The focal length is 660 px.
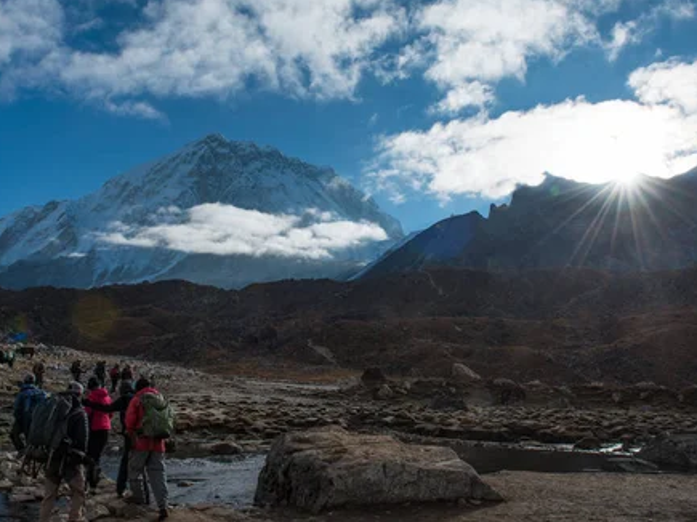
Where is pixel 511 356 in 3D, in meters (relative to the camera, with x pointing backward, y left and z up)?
(-57.94, -14.15, -8.28)

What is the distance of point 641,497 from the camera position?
13.2 meters

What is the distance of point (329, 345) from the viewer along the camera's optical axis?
76.5 metres

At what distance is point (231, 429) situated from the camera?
23.1 meters

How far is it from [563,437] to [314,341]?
54.4 m

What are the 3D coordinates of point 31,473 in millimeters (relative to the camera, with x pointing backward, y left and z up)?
(-12966, 6285, -4210)

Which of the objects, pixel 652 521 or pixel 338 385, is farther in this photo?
pixel 338 385

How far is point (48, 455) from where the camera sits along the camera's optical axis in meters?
8.25

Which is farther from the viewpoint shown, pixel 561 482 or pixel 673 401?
pixel 673 401

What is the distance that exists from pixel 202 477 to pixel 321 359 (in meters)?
57.6

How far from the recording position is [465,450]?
71.7 ft

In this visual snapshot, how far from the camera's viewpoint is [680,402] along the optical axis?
3533 cm

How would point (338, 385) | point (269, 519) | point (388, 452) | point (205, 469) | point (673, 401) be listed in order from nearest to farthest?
point (269, 519), point (388, 452), point (205, 469), point (673, 401), point (338, 385)

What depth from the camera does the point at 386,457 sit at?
11999 millimetres

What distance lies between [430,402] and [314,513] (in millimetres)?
24967

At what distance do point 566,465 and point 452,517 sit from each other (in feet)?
33.0

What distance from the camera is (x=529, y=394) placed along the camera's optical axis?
38.8 m

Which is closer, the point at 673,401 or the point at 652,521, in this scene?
the point at 652,521

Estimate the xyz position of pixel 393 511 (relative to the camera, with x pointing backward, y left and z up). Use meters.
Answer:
(-10.86, -0.73, -4.09)

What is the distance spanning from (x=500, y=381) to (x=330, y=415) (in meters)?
14.6

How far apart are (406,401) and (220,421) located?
15634mm

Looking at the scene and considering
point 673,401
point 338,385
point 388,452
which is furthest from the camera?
point 338,385

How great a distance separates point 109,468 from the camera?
15.2 m
